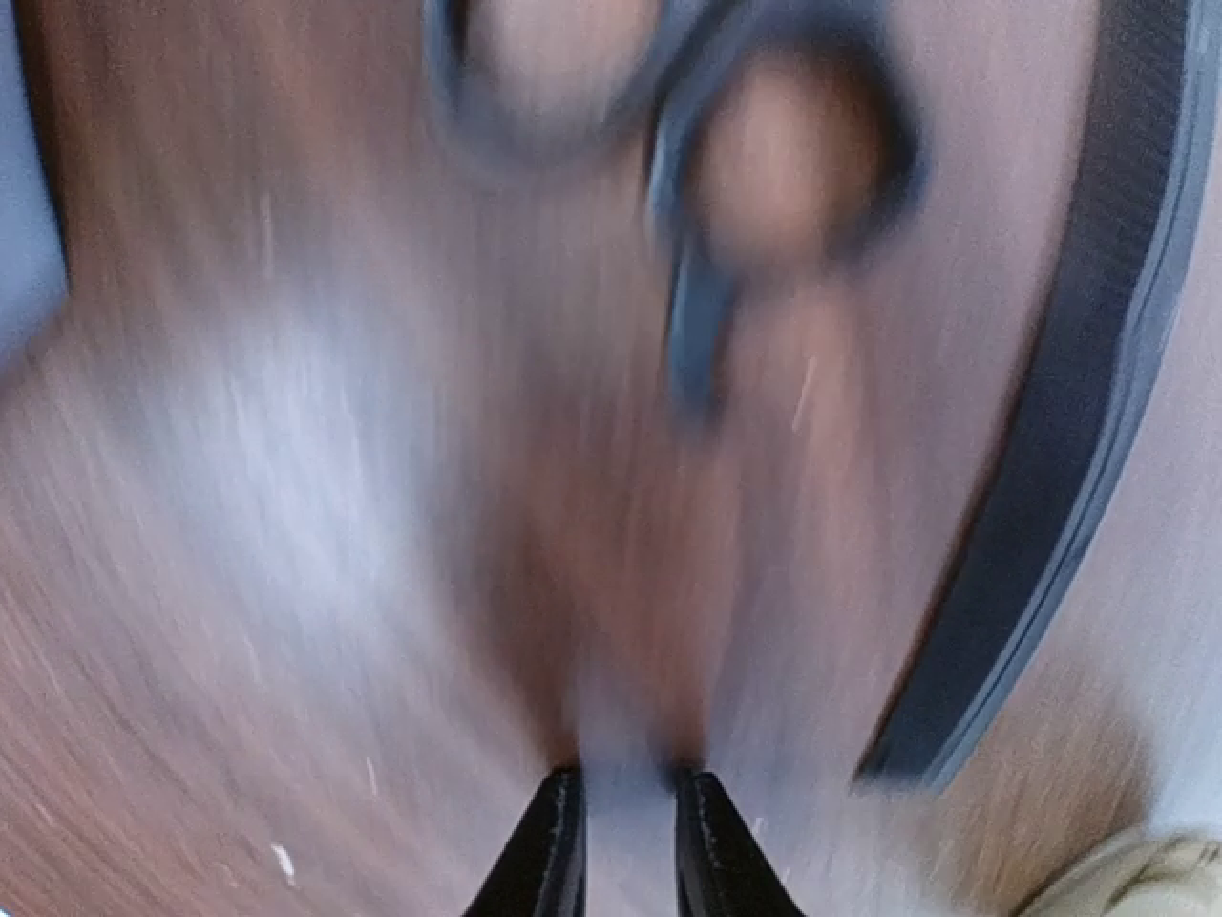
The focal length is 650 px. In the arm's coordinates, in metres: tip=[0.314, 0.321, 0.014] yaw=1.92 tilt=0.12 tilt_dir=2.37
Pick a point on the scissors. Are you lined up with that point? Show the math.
Scissors: pixel (701, 46)
Going straight down, the gripper lands at: (630, 795)
Offset right in the image ≈ 0.008 m
Offset up in the image ≈ 0.101 m
Image right, in the arm's axes = (cos(yaw), sin(yaw)) = (cos(1.92), sin(1.92)) = (-0.342, 0.940)
Image up, in the arm's axes = (-sin(yaw), cos(yaw)) = (-0.940, -0.342)
Move = offset right · image right + offset up · image up = 0.008 · (-0.342, 0.940) + 0.101 · (-0.940, -0.342) = (-0.098, -0.027) m
Target = tip + move = (0.314, 0.321) + (-0.098, -0.027) = (0.216, 0.294) m
Distance to move = √((-0.098)² + (-0.027)²) = 0.102 m
Lined up (within 0.02 m)? 0.102 ≥ 0.02, so no
